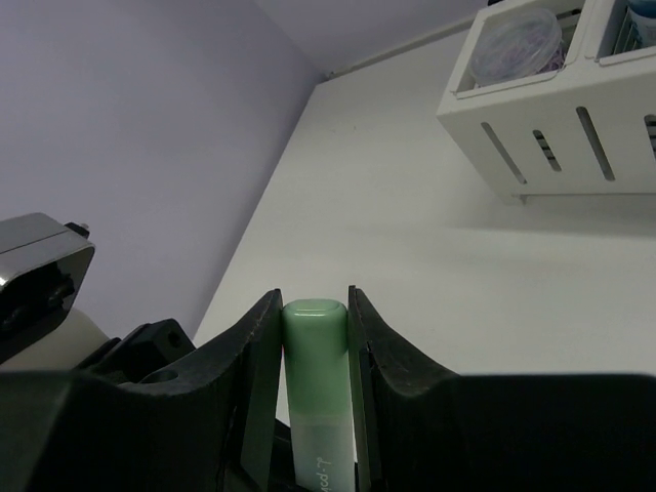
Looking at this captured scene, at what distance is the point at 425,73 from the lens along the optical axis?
1.827 feet

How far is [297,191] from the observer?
2.129ft

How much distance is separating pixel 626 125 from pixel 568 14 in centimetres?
8.9

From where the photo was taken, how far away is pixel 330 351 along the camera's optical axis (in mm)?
138

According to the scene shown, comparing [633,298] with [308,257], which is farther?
[308,257]

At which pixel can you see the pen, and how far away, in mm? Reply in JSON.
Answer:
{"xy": [319, 378], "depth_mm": 140}

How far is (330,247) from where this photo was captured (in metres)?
0.526

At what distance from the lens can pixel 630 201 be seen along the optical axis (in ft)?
0.987

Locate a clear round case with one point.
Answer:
(519, 41)

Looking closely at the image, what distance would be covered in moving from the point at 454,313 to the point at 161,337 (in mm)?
264

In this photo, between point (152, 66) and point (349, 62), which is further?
point (349, 62)

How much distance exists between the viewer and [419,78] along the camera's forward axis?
1.838 feet

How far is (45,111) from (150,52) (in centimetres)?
17.3

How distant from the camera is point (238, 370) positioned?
81 mm

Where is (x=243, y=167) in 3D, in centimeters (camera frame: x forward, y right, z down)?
(72.6, -15.5, -14.6)

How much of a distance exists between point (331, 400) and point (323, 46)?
2.438 feet

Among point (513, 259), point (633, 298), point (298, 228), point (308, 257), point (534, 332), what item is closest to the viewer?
point (633, 298)

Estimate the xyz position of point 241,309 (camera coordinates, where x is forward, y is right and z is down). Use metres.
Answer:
(0.604, -0.132, 0.089)

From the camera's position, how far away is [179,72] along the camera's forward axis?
2.105 feet
